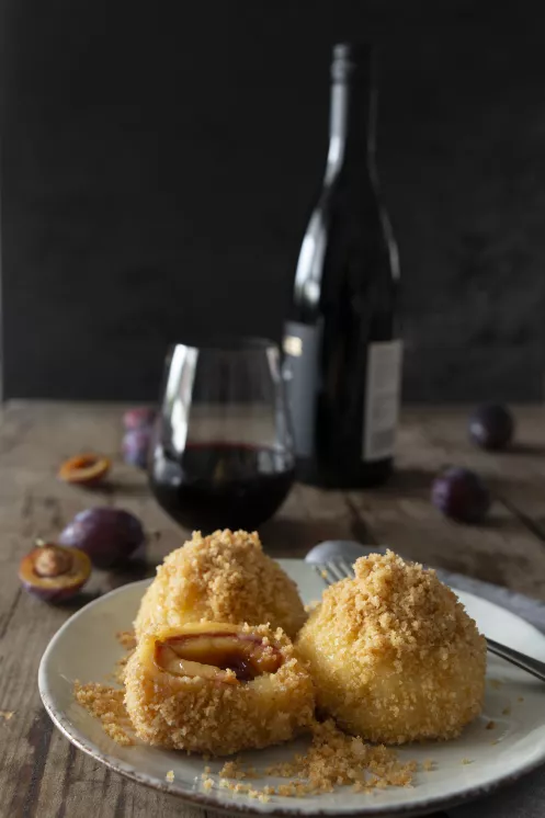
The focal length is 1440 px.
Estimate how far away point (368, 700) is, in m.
0.584
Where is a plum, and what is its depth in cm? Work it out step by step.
Position in the image: (104, 535)
Edge pixels: (60, 533), (144, 537)
Size in pixels = sqrt((144 - 60)**2 + (537 - 533)**2) = 84 px
Real size ~ 4.6 cm
Depth = focal length * real size / size in pixels = 1440 * 4.6 / 84 = 78.9 cm
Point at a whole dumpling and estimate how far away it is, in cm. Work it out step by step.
Position in the image: (394, 654)
Edge pixels: (337, 583), (460, 730)
Size in pixels = sqrt((460 - 337)**2 + (730 - 583)**2) = 192 px
Real size ~ 7.8 cm
Depth = focal length * real size / size in pixels = 1440 * 7.8 / 192 = 58.5 cm
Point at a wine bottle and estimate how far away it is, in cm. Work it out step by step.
Position in the image: (345, 303)
Edge pixels: (342, 487), (352, 46)
Size in pixels = sqrt((352 - 342)**2 + (487 - 46)**2) = 441 px
Real size ~ 29.7 cm
Depth = focal length * real size / size in pixels = 1440 * 29.7 / 441 = 97.0 cm
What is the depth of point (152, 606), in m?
0.644
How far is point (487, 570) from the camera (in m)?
0.814
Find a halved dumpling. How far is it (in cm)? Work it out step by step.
Position in the image: (217, 688)
Edge pixels: (125, 685), (311, 690)
Size in pixels = sqrt((311 - 125)**2 + (690 - 685)**2) = 186 px
Real size ~ 7.3 cm
Depth = focal length * real size / size in pixels = 1440 * 7.3 / 186 = 56.5 cm
